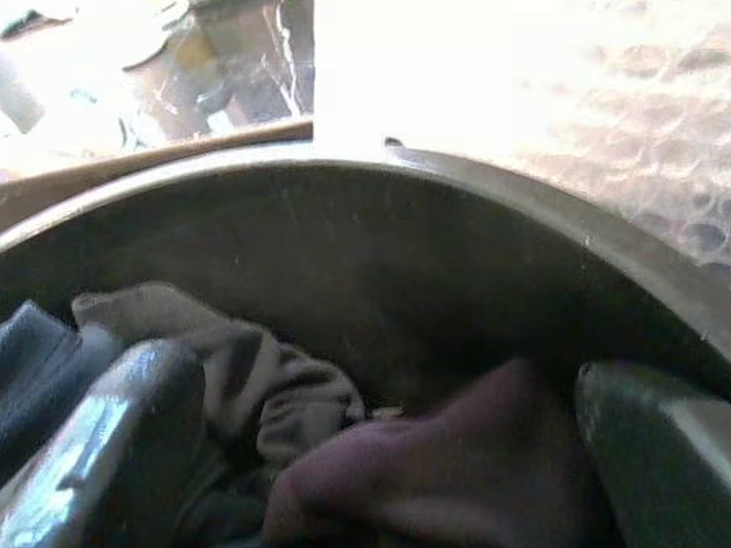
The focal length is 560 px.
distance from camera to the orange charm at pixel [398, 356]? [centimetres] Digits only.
Can't see any orange charm
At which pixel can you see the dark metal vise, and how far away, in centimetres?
Dark metal vise not visible
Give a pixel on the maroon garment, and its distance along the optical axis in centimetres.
[447, 504], 10.2 cm
